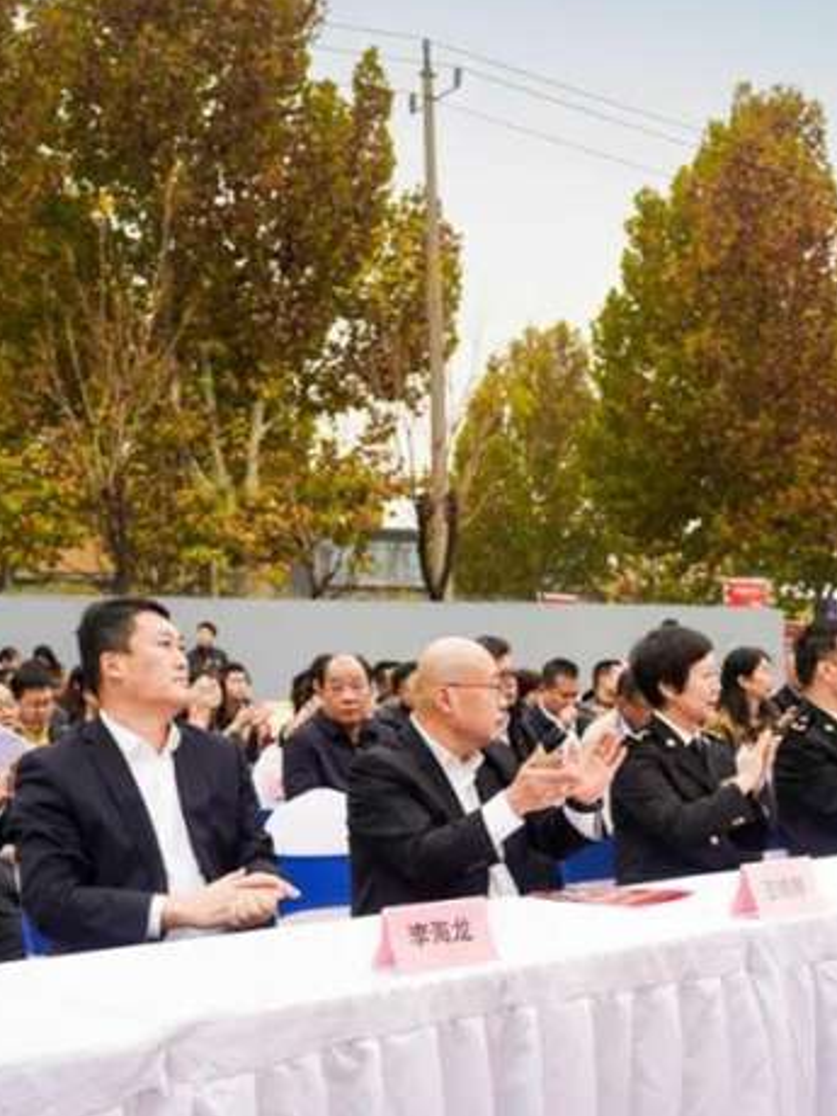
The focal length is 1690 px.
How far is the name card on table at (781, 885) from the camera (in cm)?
319.3
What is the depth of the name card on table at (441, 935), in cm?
272.7
